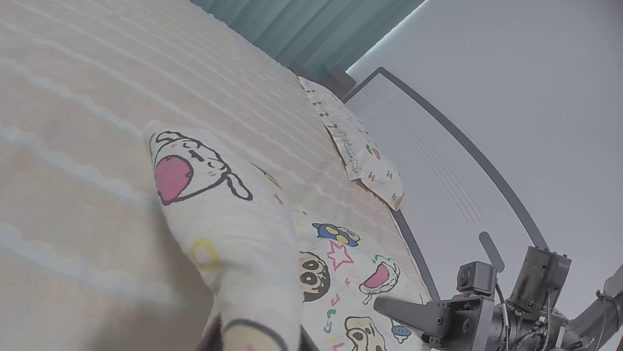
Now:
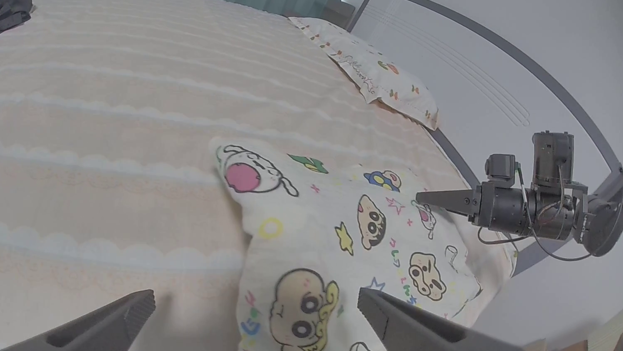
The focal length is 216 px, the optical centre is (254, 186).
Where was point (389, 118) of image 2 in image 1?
[363, 197]
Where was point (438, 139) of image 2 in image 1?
[397, 219]
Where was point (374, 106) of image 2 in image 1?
[354, 185]
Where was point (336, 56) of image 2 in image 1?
[332, 129]
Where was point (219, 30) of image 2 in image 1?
[245, 78]
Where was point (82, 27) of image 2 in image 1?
[129, 28]
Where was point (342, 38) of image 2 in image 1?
[340, 113]
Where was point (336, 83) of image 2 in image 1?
[328, 157]
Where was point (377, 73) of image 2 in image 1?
[363, 155]
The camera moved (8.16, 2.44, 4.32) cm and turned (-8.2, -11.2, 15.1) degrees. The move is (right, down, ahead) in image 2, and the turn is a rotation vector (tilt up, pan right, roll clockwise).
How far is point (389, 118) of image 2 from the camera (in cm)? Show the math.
Match in image 1: (363, 197)
Lens distortion: too large to triangulate
Estimated depth ≈ 49.6 cm
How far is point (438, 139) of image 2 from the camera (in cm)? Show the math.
Match in image 1: (397, 219)
Lens distortion: too large to triangulate
Estimated depth ≈ 63.9 cm
